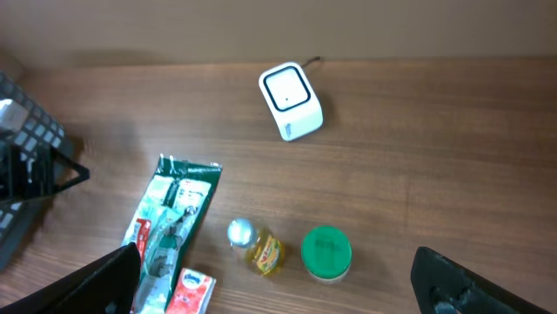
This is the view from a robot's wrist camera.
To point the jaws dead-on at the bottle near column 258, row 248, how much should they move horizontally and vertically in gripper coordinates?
It's 2.3 cm left and 17.5 cm down in the gripper's frame.

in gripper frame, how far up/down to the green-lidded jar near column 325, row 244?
It's 19.1 cm down.

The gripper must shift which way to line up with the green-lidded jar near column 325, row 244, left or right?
Right, no doubt.

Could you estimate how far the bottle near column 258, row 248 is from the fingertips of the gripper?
approx 26.4 cm

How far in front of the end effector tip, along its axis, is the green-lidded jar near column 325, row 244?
22.1 cm from the fingertips.

